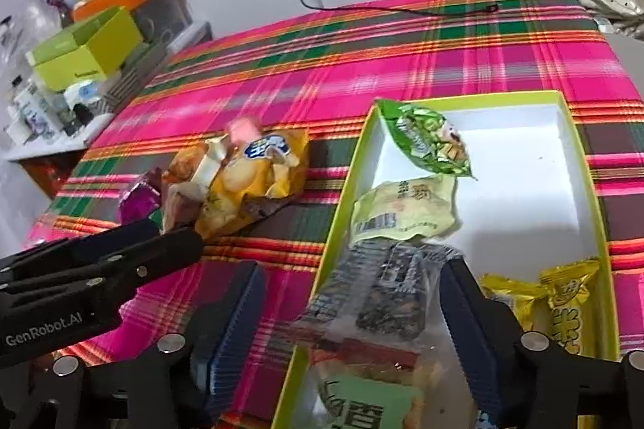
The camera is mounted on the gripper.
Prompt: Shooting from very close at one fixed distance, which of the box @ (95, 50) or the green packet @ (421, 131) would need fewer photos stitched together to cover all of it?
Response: The green packet.

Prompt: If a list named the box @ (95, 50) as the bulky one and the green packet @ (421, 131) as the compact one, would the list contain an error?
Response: No.

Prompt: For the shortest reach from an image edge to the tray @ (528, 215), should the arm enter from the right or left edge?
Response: Right.

